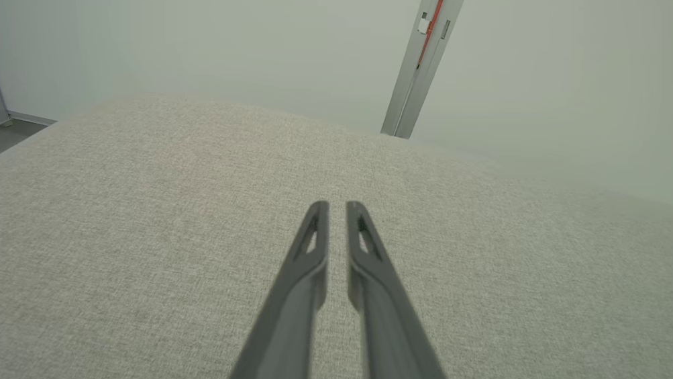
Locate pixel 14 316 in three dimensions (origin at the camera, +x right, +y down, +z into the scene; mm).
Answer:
(-175, 69, 164)

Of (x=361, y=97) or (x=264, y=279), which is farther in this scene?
(x=361, y=97)

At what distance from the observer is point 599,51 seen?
0.65m

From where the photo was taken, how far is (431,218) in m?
0.30

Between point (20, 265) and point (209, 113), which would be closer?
point (20, 265)

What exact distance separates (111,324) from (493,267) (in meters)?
0.27

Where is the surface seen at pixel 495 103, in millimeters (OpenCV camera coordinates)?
(352, -191, 726)

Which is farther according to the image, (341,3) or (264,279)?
(341,3)

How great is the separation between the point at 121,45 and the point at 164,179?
0.64 m

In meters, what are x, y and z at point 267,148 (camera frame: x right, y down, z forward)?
(-0.073, -0.045, 0.349)

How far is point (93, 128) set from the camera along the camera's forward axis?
33.1cm

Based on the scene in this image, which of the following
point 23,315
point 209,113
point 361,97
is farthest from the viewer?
point 361,97

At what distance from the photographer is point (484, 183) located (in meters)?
0.38

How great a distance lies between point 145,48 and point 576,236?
2.803 feet

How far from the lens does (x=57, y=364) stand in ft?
0.50

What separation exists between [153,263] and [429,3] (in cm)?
65.8

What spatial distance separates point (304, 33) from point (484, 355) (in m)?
0.66

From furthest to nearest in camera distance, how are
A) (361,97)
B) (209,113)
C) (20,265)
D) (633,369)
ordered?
(361,97)
(209,113)
(633,369)
(20,265)

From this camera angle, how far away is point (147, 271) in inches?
7.89

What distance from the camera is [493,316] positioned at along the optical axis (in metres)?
0.23

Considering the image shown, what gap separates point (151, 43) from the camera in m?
0.70

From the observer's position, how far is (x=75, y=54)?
0.73 meters

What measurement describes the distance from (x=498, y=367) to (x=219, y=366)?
0.541 feet
